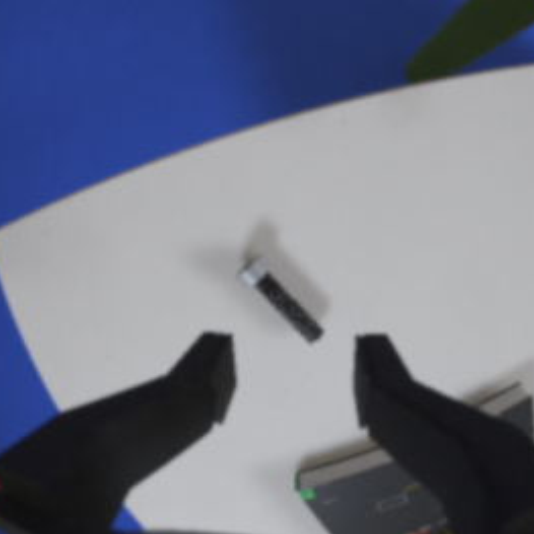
What's the vertical misalignment between the gripper heading and the point at x=147, y=177, seen in the wrist cam? up: 0.058 m
Which direction and how far sideways to align the fingertips with the bolt at x=279, y=299? left: 0.011 m
Which is the shorter reach from the fingertips, the point at x=457, y=386 or the point at x=256, y=370? the point at x=256, y=370
